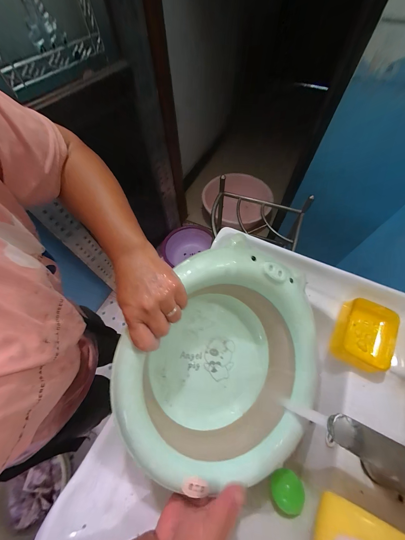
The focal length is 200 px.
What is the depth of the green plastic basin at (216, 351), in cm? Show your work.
Edges: (216, 244), (216, 492)
Physical span ≈ 40.6 cm
Span in pixels = 492 − 244 = 248 px
Distance from the camera = focal length × physical span / span in pixels = 200 × 40.6 / 248 = 32.7 cm
